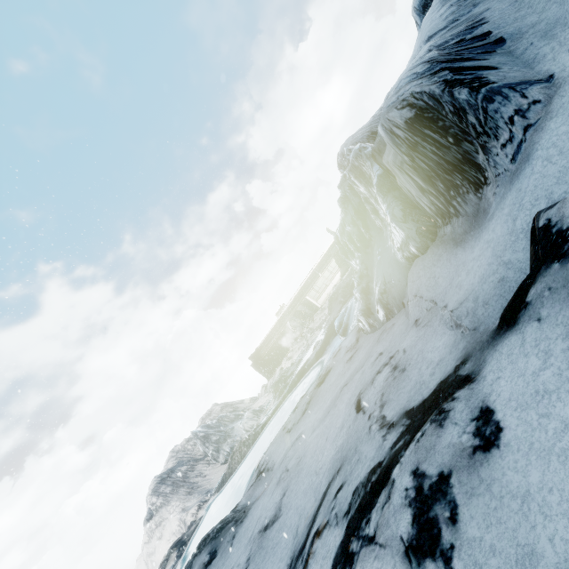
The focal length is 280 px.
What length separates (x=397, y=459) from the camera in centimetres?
305

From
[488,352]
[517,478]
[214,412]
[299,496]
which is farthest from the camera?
[214,412]

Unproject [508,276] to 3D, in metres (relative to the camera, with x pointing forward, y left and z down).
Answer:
(3.59, -2.83, -0.10)

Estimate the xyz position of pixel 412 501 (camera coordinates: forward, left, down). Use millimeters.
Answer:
(2449, -1098, 1871)

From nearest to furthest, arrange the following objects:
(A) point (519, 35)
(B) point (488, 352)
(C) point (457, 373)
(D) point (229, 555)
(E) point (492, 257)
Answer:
(B) point (488, 352) < (C) point (457, 373) < (E) point (492, 257) < (A) point (519, 35) < (D) point (229, 555)

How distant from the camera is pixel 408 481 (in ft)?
8.72

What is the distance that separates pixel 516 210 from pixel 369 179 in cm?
510

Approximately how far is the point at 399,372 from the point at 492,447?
3140mm

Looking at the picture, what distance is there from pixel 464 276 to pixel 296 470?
627 centimetres

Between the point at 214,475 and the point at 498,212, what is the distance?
3225 cm

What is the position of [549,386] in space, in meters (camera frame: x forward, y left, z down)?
(2.18, -2.04, 0.78)

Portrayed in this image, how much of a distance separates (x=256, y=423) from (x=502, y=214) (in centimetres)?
2710

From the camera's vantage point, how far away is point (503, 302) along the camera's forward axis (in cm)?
354

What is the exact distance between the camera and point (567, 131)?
3320mm

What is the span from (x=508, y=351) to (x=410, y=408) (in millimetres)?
1717

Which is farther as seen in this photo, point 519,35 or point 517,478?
point 519,35

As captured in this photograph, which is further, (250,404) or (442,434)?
(250,404)

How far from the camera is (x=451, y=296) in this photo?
5.31 meters

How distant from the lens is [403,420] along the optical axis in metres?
3.94

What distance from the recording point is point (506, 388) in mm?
2561

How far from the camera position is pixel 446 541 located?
2035mm

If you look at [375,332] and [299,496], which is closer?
[299,496]

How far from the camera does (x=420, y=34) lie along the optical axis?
8352 mm
